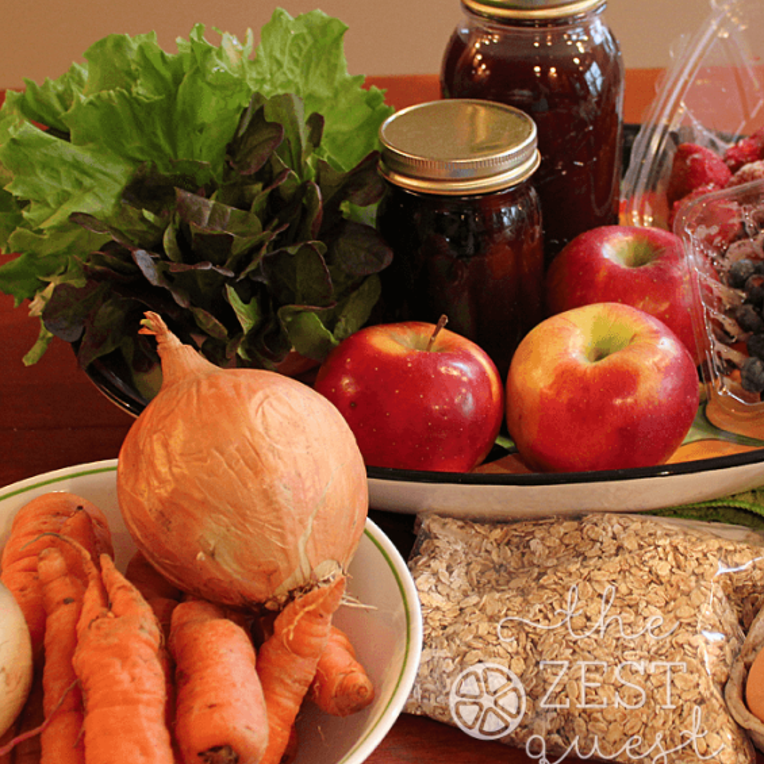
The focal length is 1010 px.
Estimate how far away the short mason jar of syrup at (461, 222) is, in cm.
78.0
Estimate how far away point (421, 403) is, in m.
0.76
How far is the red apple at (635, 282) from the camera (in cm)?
88.9
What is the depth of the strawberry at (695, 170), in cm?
102.7
